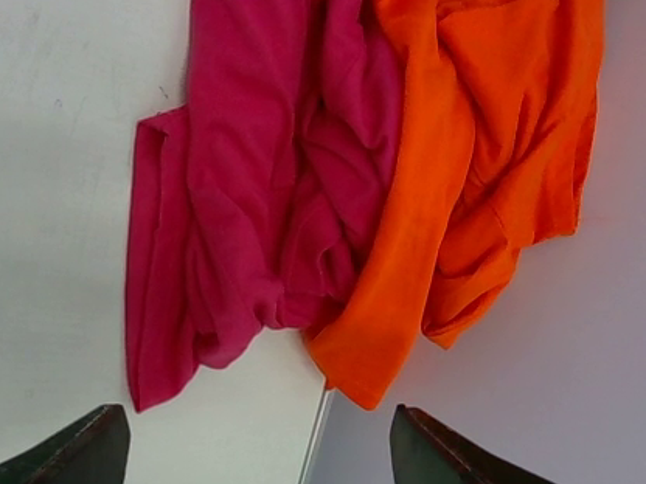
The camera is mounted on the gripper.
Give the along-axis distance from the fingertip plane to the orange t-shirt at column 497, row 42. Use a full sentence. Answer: The remaining forward travel before the fingers are even with the orange t-shirt at column 497, row 42 is 0.246 metres.
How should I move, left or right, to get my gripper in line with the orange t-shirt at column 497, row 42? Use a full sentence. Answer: In this image, the orange t-shirt at column 497, row 42 sits on the gripper's right.
